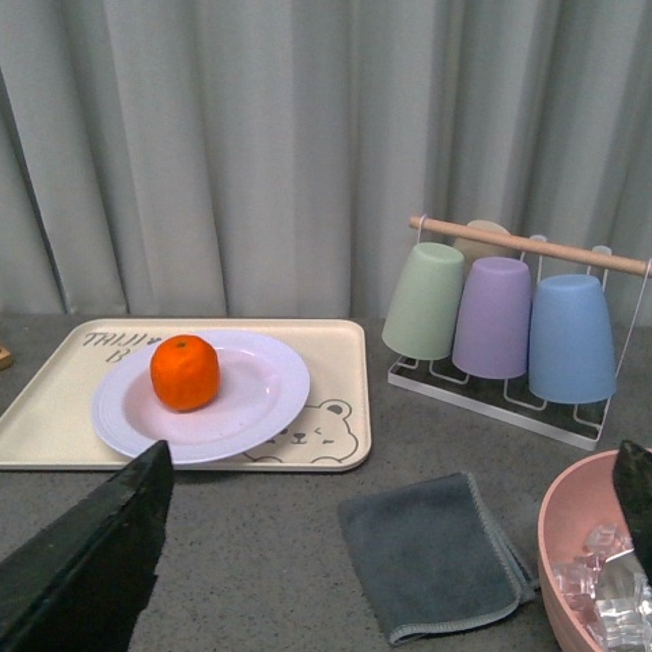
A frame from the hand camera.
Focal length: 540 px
Prompt: Is the grey cloth at pixel (x=438, y=567) farther from the camera than the plate at pixel (x=262, y=394), or is it the other way around?
Response: plate

Prompt: I'm about to grab the orange at pixel (x=184, y=363). How wide is it, in millimeters? Number only.
Response: 68

Prompt: Tell me the distance between the grey cloth at pixel (x=438, y=567) and the dish rack at pixel (x=507, y=401). Report lengths in millimeters. Number only.
Response: 234

